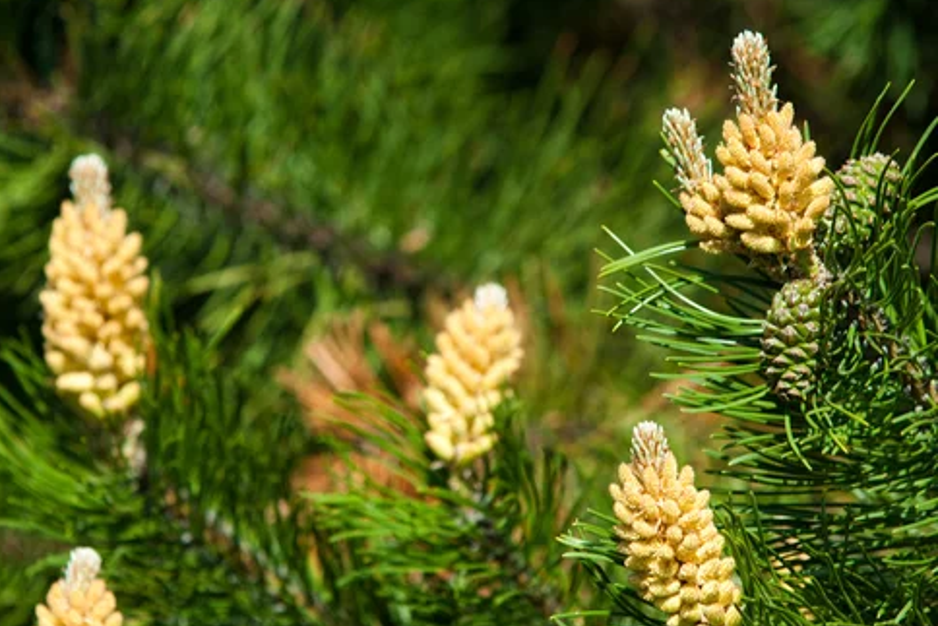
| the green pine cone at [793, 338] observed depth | 43.3 cm |
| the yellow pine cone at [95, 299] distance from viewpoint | 51.0 cm |
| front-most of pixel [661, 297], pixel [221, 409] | Pixel [661, 297] |
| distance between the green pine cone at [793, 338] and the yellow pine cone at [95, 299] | 18.4 cm |
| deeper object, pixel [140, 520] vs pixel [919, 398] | Pixel [140, 520] |
